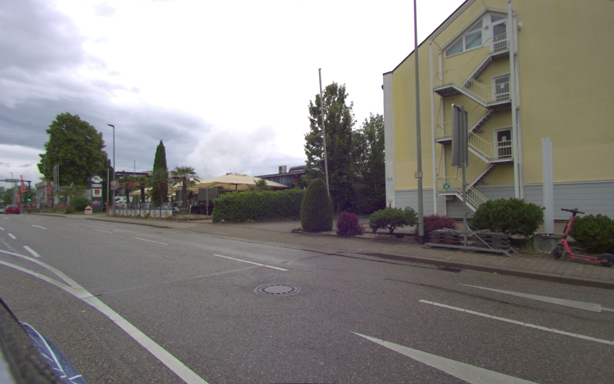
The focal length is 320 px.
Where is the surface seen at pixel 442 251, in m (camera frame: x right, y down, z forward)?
(4.07, 1.71, 9.27)

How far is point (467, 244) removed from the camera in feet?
31.6

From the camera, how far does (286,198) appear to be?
23.0 metres

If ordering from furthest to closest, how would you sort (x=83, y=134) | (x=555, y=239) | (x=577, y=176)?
(x=83, y=134) > (x=577, y=176) > (x=555, y=239)

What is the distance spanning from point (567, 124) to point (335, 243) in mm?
15348

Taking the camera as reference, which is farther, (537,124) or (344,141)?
(344,141)

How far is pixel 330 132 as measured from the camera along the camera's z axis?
1057 inches

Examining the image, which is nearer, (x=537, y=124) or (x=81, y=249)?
(x=81, y=249)

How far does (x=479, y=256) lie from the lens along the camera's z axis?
847 centimetres

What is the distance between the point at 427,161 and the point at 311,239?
13143 mm

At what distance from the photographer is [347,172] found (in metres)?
27.4

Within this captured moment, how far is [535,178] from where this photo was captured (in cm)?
1824

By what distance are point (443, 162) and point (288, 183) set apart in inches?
570

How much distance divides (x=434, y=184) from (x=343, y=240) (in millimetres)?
10619

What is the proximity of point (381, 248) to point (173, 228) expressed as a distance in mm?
13140

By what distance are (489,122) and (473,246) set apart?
1383cm

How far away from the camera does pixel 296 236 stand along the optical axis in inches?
547

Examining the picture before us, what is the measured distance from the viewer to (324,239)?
12.7 metres

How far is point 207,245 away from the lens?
37.6 feet

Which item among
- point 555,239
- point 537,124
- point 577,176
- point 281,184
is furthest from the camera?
point 281,184

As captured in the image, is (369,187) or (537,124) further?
(369,187)

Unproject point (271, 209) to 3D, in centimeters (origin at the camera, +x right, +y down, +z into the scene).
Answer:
(-208, 124, 2206)

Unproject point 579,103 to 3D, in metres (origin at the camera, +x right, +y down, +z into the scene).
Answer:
(14.83, -4.55, 17.05)
